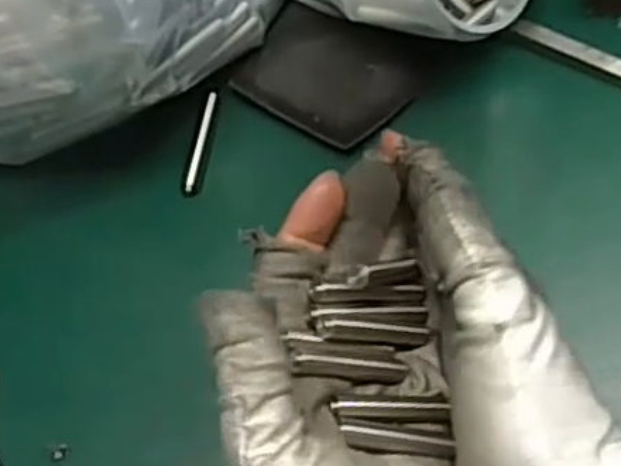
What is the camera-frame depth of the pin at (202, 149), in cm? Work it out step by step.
Opposite edges: (214, 89), (188, 196)
Physical size parallel to the image plane: about 4.8 cm
Apparent size = sqrt((214 - 188)^2 + (196 - 89)^2) = 110 px
Focal length: about 910 px
Depth = focal length * physical size / apparent size = 910 * 4.8 / 110 = 39.7 cm
